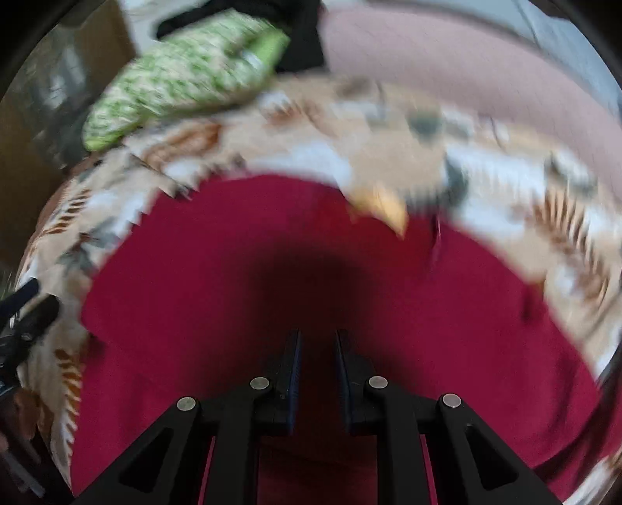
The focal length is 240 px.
For the log: distance between the point at (233, 234) and the red garment near (272, 272)?
A. 3 cm B. 4 cm
B. 4 cm
Measure the point at (238, 357) to the point at (230, 98), straight line.
A. 37 cm B. 18 cm
A. 37 cm
What's the length of the vector from the point at (291, 374) to the point at (376, 97)?
A. 36 cm B. 25 cm
A. 36 cm
Where along the depth axis is the red garment near (272, 272), counting from the camera?
A. 26 cm B. 44 cm C. 15 cm D. 9 cm
C. 15 cm
What's the distance between the point at (181, 161) and the point at (171, 371)?
A. 103 cm B. 50 cm C. 24 cm
C. 24 cm
Is the point at (230, 98) farther from the camera than the point at (171, 371), or is it the other way around?
A. the point at (171, 371) B. the point at (230, 98)
B. the point at (230, 98)
